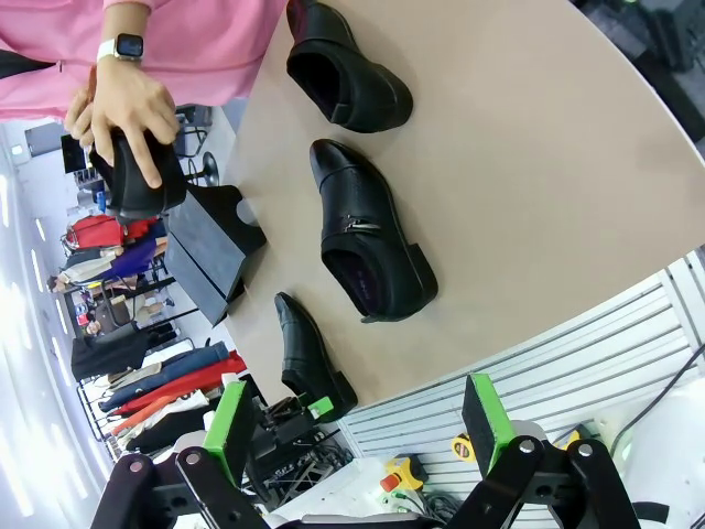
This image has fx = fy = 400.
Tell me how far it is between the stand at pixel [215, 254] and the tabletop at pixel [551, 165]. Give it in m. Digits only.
0.725
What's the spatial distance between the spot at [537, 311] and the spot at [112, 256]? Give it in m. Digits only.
4.721
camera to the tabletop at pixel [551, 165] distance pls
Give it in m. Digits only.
0.335
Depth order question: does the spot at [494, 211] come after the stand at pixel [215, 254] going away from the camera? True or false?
False
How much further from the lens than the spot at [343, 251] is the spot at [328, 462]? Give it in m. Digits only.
2.815
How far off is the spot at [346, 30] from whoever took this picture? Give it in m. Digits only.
0.441
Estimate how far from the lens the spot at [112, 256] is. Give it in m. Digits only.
4.078
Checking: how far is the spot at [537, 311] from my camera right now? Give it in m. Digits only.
0.396
